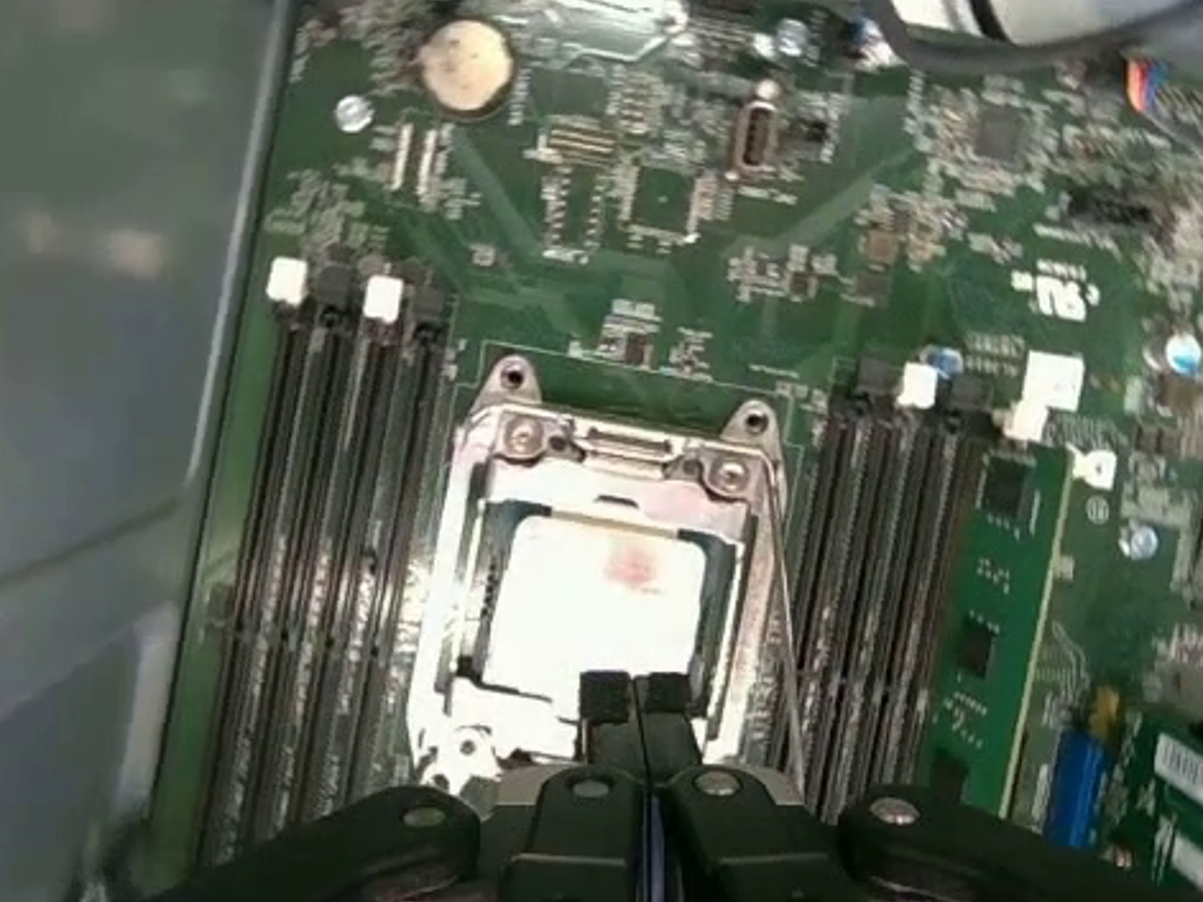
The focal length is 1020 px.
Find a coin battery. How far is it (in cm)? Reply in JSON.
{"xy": [461, 67], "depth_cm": 22.3}
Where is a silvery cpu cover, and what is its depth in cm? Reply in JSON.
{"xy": [621, 443], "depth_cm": 22.3}
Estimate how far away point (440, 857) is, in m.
0.099
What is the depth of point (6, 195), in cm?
12.8
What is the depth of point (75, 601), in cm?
17.5
